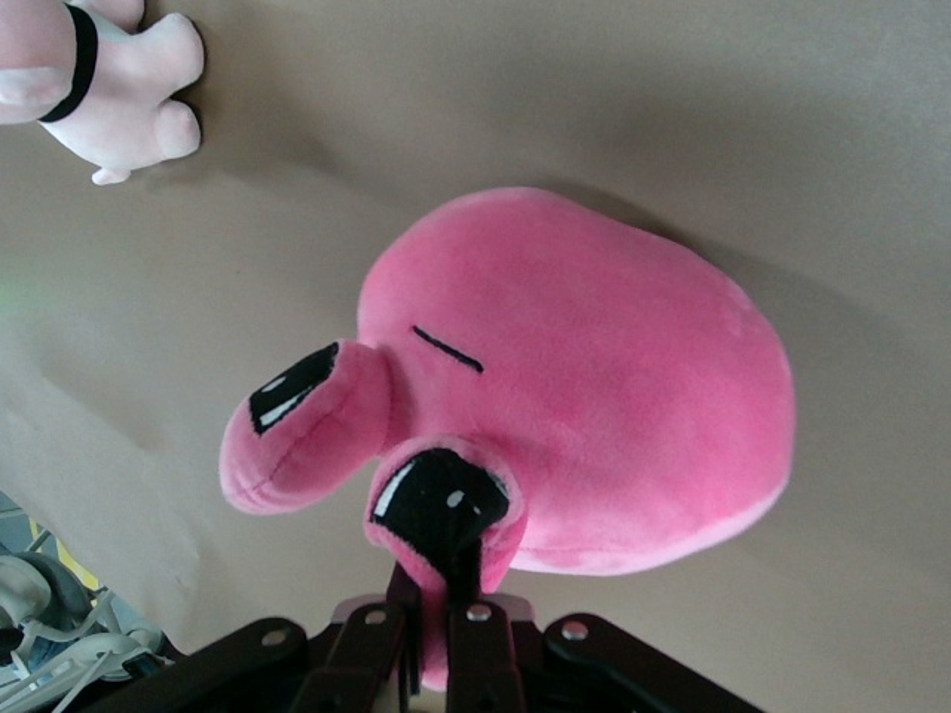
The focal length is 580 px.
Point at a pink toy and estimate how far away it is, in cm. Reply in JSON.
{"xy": [566, 389], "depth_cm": 16.7}
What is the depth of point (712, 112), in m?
0.269
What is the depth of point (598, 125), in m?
0.294
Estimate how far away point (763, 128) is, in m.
0.262
